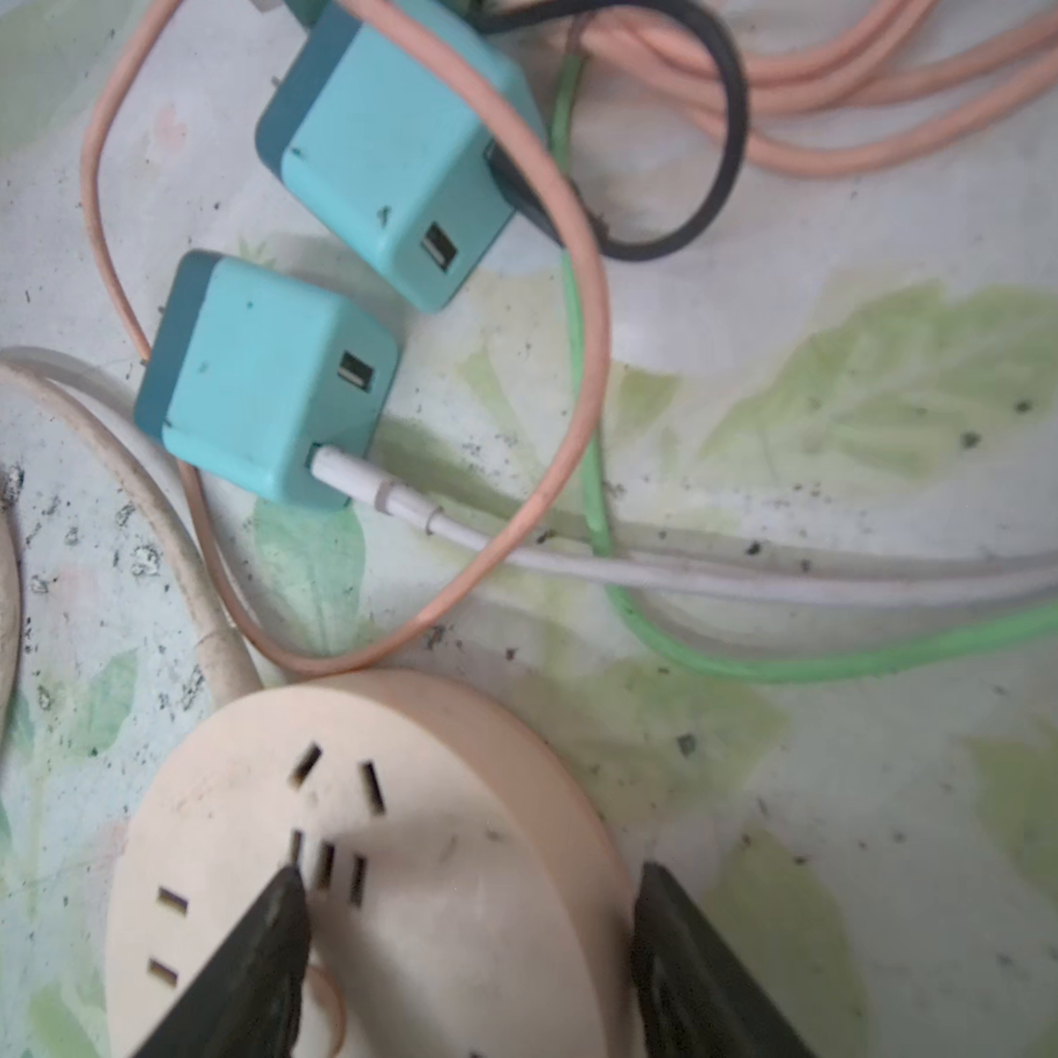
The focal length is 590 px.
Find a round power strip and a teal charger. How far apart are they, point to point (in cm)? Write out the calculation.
Round power strip: pixel (378, 780), depth ≈ 9.6 cm
Teal charger: pixel (272, 365), depth ≈ 11.6 cm
Gap in the image plane ≈ 7.3 cm
Depth gap = 11.6 - 9.6 = 2.0 cm
Straight-line distance = √(gap in the image plane² + depth gap²) = √(7.3² + 2.0²) = 7.6 cm
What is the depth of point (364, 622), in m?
0.133
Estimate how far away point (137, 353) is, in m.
0.171
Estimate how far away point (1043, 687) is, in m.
0.084
